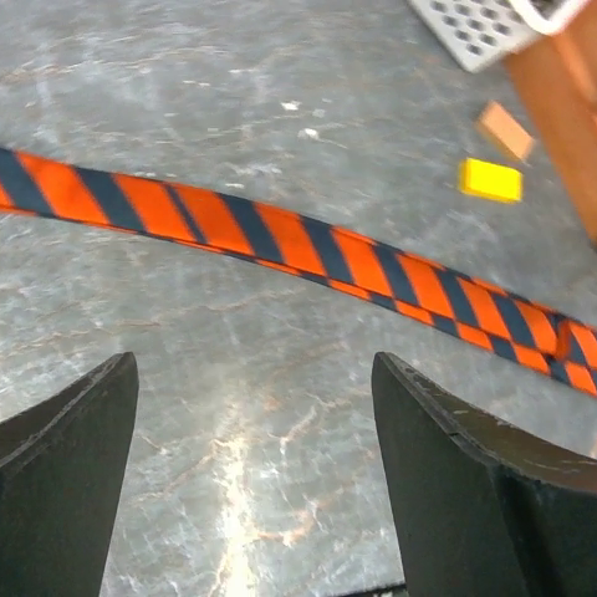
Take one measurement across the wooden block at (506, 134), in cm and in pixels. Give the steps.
Actual span ≈ 5.1 cm
Edge pixels: (484, 112), (526, 154)
Span in pixels = √((526 − 484)² + (154 − 112)²) = 59 px
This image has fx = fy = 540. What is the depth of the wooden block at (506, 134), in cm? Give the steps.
Depth = focal length × actual span ÷ span in pixels = 540 × 5.1 ÷ 59 = 46.7 cm
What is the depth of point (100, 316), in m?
0.337
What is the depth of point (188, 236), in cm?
35.0
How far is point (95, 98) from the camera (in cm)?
34.9
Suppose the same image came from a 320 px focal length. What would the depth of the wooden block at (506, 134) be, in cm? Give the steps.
Depth = focal length × actual span ÷ span in pixels = 320 × 5.1 ÷ 59 = 27.7 cm
